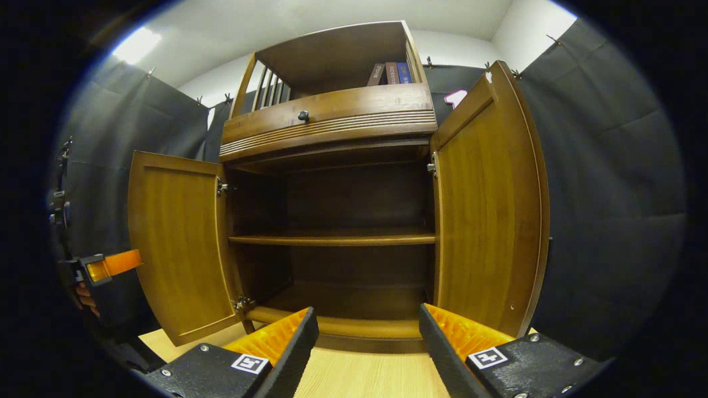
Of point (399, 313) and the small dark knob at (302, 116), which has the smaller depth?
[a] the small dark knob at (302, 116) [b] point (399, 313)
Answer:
[a] the small dark knob at (302, 116)
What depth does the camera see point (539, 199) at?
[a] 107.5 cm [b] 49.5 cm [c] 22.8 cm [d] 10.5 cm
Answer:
[d] 10.5 cm
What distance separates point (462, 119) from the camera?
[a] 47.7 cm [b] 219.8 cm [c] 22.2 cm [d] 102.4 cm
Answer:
[c] 22.2 cm
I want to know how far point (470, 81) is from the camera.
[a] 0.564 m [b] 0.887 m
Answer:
[b] 0.887 m
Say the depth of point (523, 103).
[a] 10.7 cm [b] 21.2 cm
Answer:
[a] 10.7 cm
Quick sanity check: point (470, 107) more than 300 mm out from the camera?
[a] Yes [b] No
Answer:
[b] No
